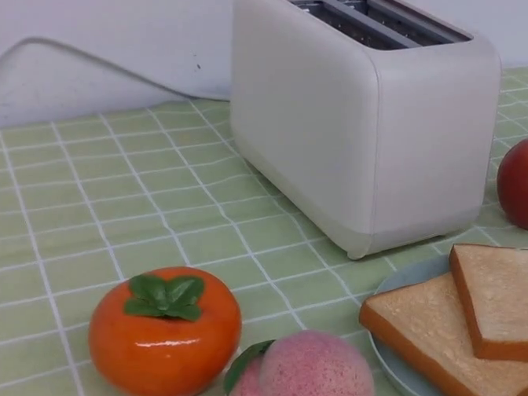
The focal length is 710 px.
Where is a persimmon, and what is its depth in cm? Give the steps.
Pixel: (165, 320)
Edges: (116, 386), (213, 275)
Apparent size = √((213 - 116)² + (386 - 275)²) = 147 px
Actual size ≈ 8.5 cm
Distance = focal length · actual size / apparent size = 710 · 8.5 / 147 = 41.1 cm
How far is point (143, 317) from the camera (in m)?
0.39
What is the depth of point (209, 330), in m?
0.40
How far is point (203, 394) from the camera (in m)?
0.43
